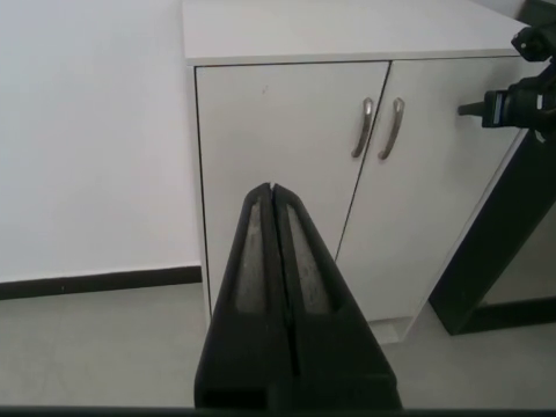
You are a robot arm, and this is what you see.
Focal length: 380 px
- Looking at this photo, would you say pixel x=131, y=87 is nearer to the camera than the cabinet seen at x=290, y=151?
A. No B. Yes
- A
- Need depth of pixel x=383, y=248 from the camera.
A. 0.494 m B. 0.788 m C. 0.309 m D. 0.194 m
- B
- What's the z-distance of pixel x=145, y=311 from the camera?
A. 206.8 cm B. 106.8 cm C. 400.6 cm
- B
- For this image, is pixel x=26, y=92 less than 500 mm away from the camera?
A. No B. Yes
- A
